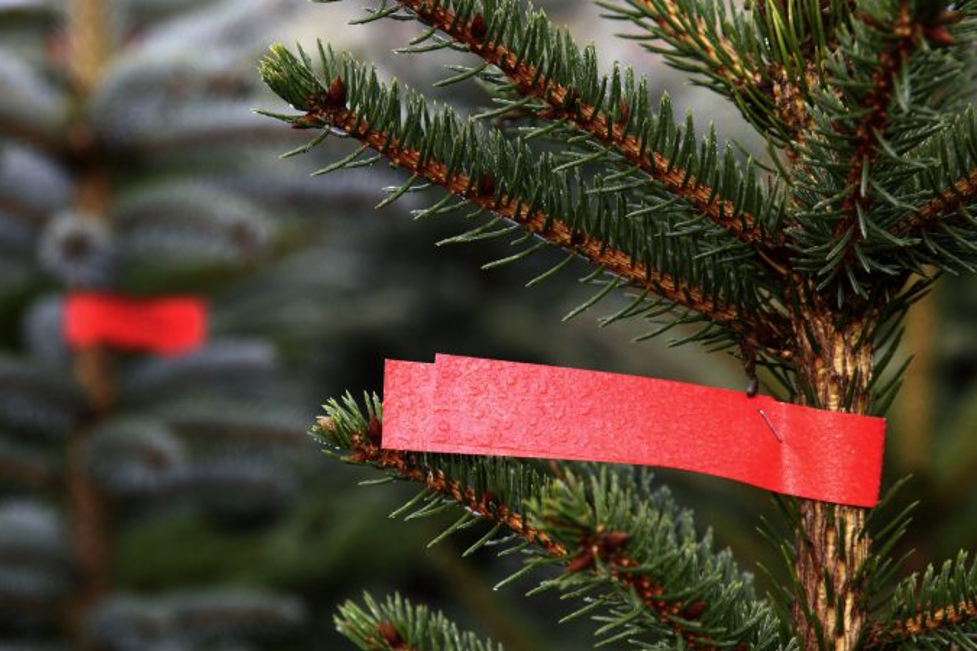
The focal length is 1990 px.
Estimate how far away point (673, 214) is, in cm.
55.5
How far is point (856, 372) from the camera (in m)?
0.557
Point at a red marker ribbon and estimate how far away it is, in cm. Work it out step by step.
Pixel: (631, 426)
Opposite edges: (382, 394), (880, 457)
Apparent span = sqrt((880 - 382)**2 + (457 - 394)**2) = 502 px
Physical span ~ 13.4 cm
Depth = focal length * physical span / apparent span = 1990 * 13.4 / 502 = 53.1 cm
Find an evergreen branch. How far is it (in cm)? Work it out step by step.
Pixel: (516, 188)
Opposite edges: (267, 60), (782, 330)
Apparent span = sqrt((782 - 267)**2 + (330 - 60)**2) = 581 px
Physical span ~ 15.6 cm
Depth = focal length * physical span / apparent span = 1990 * 15.6 / 581 = 53.4 cm
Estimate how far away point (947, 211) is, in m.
0.523
